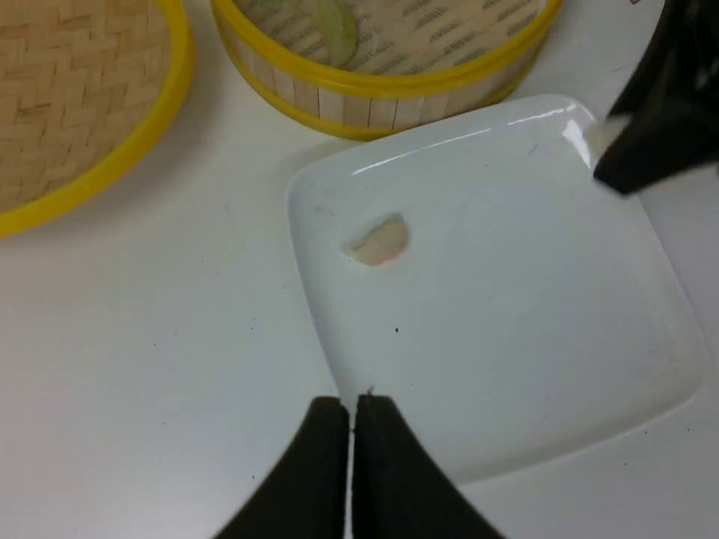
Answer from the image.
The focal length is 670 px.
How far away from the viewer does the spot at 549,457 sit, in centimeters?
42.5
how far is the spot at 216,485 from the spot at 331,64 in real life
Use centimeters.
28.8
Checking: how far is the spot at 153,237 from my camera right now, in centimeters?
46.4
Which is nearest the camera out of the spot at 639,34 and the spot at 344,272?
spot at 344,272
Tell me the distance between the camera and the spot at 331,64. Use centimeters.
46.8
Quick sanity check: the spot at 534,401 more than 59 centimeters out from the camera? Yes or no?
no
the depth at the spot at 216,485, in centimeters?
41.5
I need the actual distance from the spot at 639,34 to the spot at 549,457, not the on-screen one. Use centimeters.
33.1
